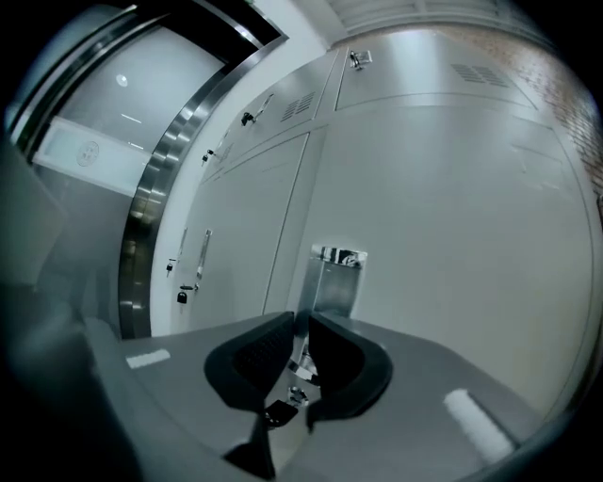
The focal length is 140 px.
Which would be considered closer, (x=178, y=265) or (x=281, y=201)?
(x=281, y=201)

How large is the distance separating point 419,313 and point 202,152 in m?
0.849

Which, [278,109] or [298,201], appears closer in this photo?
[298,201]

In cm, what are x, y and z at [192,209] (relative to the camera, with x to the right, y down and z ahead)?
(-43.6, -12.5, 47.6)

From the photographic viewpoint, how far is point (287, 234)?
0.496 ft

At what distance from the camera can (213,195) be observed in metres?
0.337

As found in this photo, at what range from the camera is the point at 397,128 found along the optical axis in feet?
0.327

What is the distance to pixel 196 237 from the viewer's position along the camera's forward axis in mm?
356

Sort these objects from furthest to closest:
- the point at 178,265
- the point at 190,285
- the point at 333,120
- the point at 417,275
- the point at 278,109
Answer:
the point at 178,265, the point at 190,285, the point at 278,109, the point at 333,120, the point at 417,275

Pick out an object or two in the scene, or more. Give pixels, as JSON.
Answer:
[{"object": "closed locker door", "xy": [453, 235]}]

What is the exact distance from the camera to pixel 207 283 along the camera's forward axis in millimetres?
253

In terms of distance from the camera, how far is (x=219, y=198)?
0.303 metres

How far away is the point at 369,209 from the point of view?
106 mm

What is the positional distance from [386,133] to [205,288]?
1.246 ft

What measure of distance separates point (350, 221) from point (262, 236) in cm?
11.0

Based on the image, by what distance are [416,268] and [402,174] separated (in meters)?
0.073

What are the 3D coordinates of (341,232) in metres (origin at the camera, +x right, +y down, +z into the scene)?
(0.032, -0.008, 0.117)

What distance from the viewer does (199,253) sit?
0.313 metres
